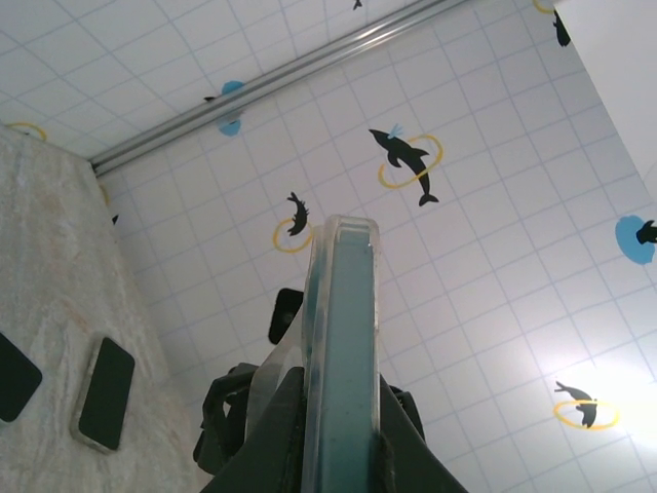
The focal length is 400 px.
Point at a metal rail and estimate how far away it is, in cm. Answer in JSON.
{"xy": [233, 107], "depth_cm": 78.6}
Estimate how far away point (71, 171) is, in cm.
68.4
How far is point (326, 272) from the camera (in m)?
0.079
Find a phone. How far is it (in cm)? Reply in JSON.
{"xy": [97, 425], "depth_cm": 48.7}
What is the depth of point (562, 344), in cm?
74.7
